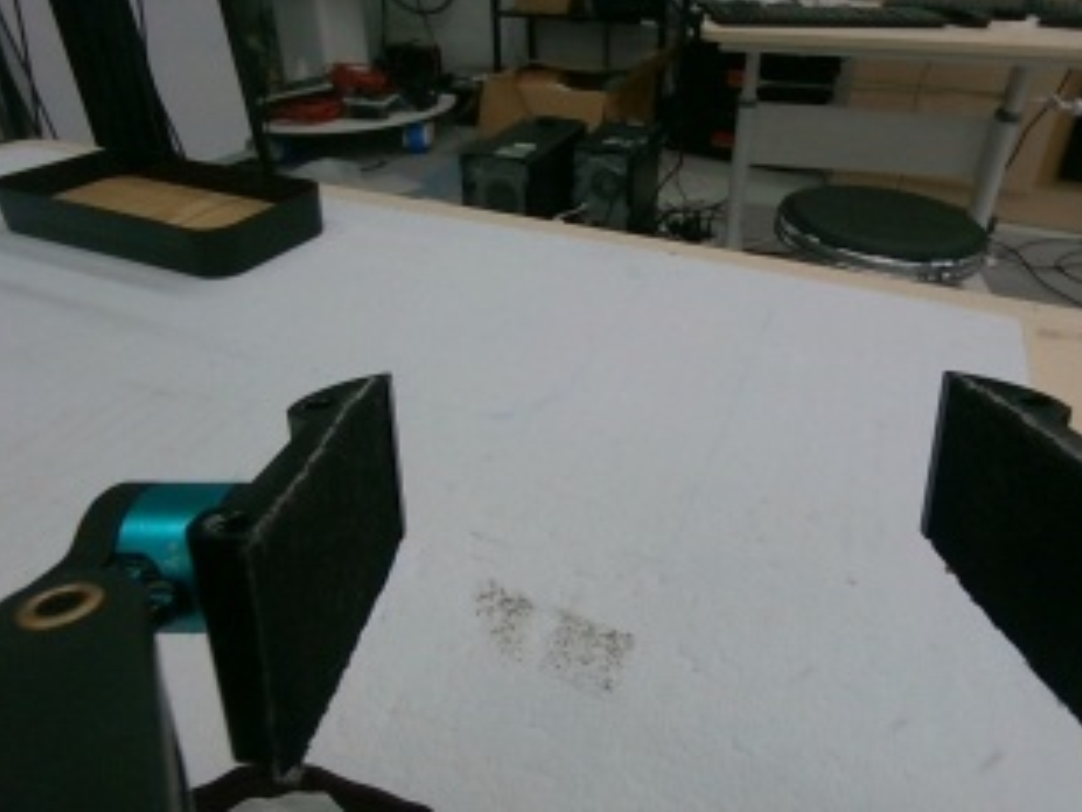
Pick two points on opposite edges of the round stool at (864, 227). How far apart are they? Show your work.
True size ~ 30.5 cm
Edge pixels: (777, 213), (984, 247)
Apparent size = sqrt((984 - 777)**2 + (247 - 213)**2) = 210 px
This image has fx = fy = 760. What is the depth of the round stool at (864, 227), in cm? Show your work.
Depth = focal length * true size / apparent size = 760 * 30.5 / 210 = 110.4 cm
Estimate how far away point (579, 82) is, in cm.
277.5
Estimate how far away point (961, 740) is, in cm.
20.0
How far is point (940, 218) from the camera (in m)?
1.185
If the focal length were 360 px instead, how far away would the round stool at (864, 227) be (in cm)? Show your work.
Depth = focal length * true size / apparent size = 360 * 30.5 / 210 = 52.3 cm
